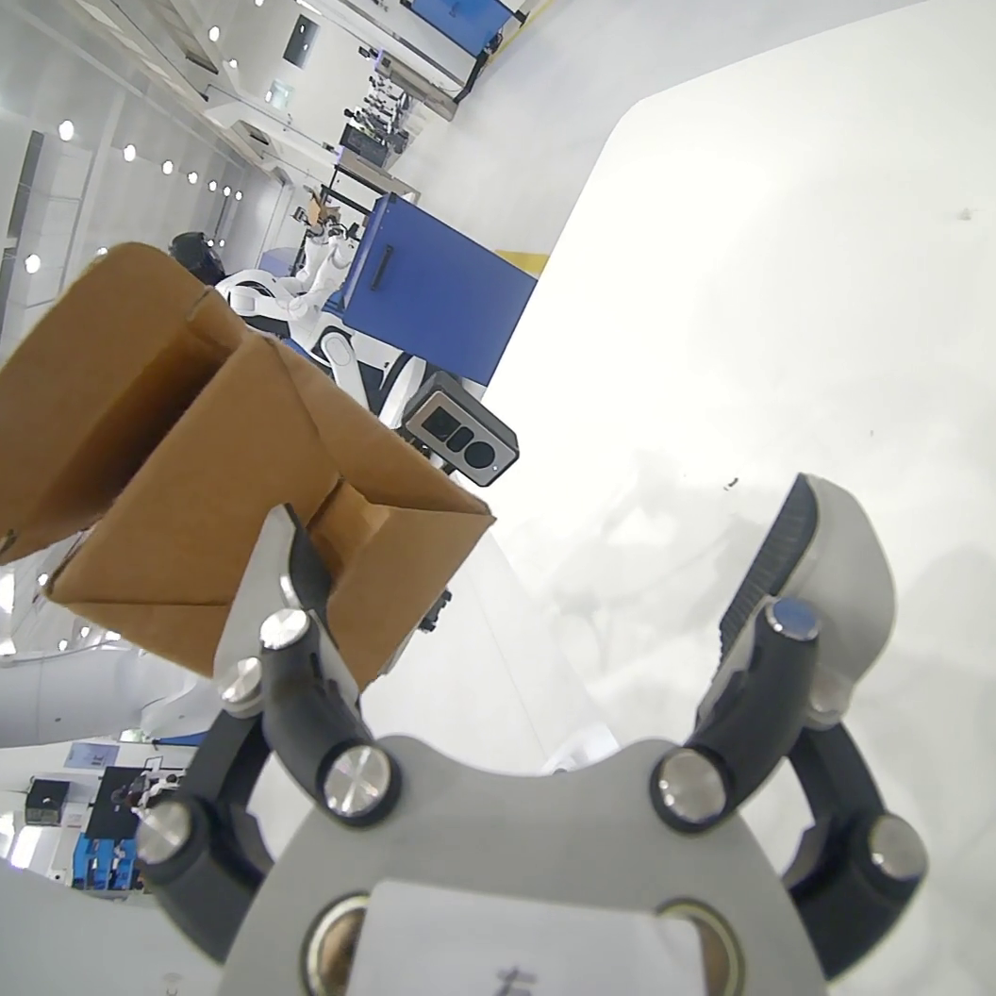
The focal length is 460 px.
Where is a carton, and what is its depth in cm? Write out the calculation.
Position in the image: (186, 452)
Edge pixels: (110, 629), (309, 361)
Apparent size = sqrt((309 - 110)**2 + (629 - 361)**2) = 334 px
Physical size ~ 8.4 cm
Depth = focal length * physical size / apparent size = 460 * 8.4 / 334 = 11.6 cm
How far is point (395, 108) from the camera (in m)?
4.685
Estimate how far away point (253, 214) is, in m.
5.434
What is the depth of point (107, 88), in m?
4.007
